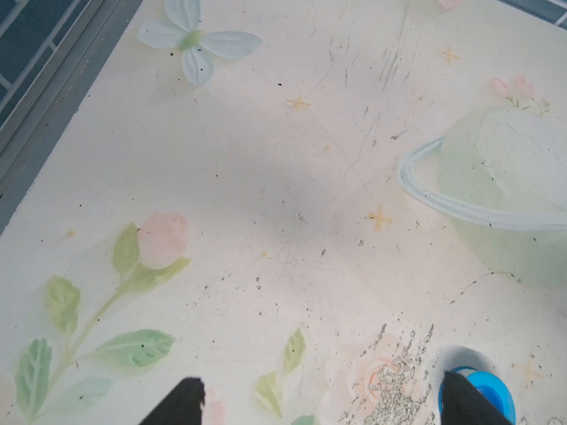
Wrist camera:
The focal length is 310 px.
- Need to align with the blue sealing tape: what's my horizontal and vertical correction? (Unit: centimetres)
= right by 14.1 / down by 14.9
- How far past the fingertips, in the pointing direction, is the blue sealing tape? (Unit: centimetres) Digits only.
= 9.9
